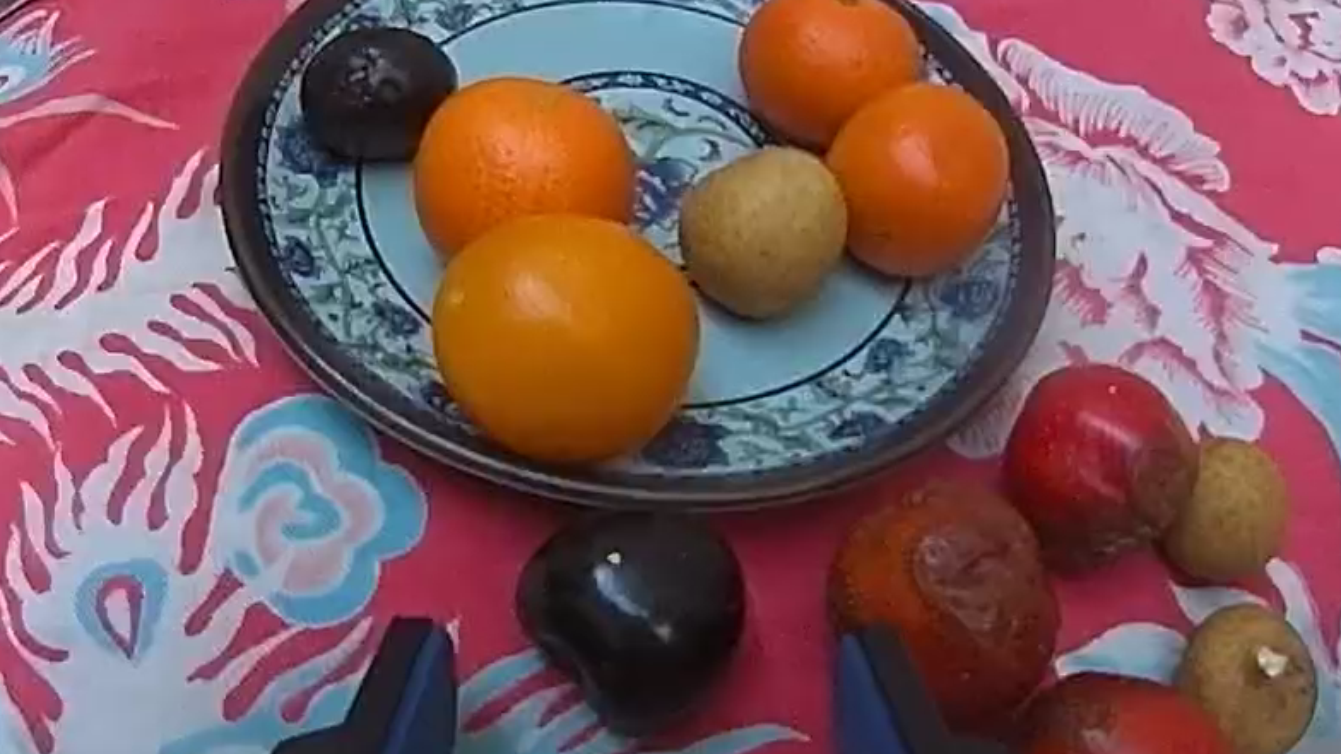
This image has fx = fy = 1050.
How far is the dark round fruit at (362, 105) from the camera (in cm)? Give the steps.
Real size ≈ 2.5 cm
Opposite edges: (332, 155), (409, 32)
Apparent size = sqrt((409 - 332)^2 + (155 - 32)^2) = 145 px
Depth = focal length * real size / apparent size = 1050 * 2.5 / 145 = 18.1 cm
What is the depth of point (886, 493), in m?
0.159
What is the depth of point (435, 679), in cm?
11.0
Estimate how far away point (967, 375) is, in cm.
16.1
